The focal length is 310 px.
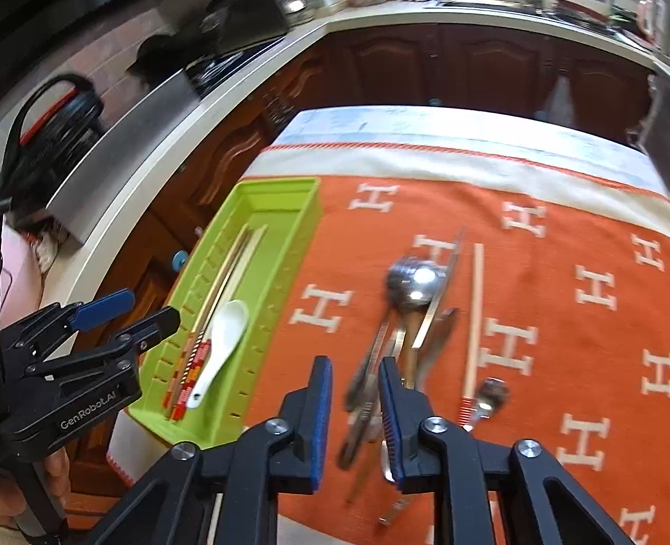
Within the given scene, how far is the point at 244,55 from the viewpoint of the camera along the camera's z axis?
687mm

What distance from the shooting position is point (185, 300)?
0.306 meters

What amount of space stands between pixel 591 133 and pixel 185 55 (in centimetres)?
123.9

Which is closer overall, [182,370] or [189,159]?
[182,370]

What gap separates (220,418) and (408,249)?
232 millimetres

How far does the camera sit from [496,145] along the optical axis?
0.366 meters

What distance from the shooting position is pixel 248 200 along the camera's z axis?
38.6cm

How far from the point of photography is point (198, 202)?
52.1 centimetres

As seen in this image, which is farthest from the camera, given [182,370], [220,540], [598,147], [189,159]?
[189,159]

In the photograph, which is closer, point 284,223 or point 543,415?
point 543,415

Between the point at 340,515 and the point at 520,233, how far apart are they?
0.311 m

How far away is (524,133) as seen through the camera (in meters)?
0.370

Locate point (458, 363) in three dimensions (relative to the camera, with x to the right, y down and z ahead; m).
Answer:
(0.100, 0.073, 0.227)

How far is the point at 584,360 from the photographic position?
0.191 m

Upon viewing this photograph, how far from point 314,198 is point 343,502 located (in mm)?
290

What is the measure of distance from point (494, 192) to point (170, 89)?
1.821 ft

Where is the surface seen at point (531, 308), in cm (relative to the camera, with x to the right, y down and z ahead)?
(17.4, 2.9, 23.2)

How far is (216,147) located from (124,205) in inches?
9.33

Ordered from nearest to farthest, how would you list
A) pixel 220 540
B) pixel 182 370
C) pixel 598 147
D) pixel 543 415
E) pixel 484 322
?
pixel 220 540, pixel 543 415, pixel 484 322, pixel 182 370, pixel 598 147

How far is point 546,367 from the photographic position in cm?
20.1

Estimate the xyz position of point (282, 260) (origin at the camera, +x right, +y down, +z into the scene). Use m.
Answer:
(-0.048, -0.011, 0.278)

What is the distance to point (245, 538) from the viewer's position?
0.131 feet

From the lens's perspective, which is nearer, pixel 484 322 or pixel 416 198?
pixel 484 322
